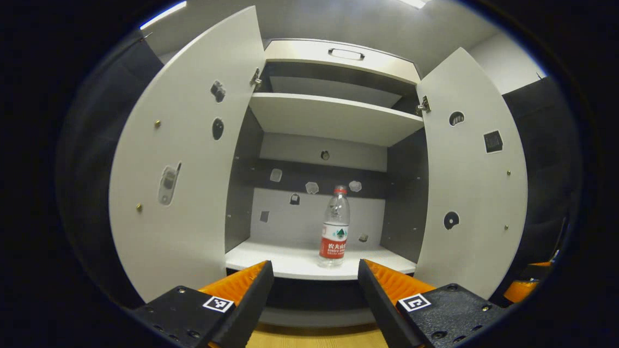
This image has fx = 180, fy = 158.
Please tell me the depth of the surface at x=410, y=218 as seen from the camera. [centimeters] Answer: 42.9cm
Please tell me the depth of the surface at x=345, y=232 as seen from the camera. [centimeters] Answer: 36.8cm
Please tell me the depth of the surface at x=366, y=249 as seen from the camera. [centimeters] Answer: 53.5cm
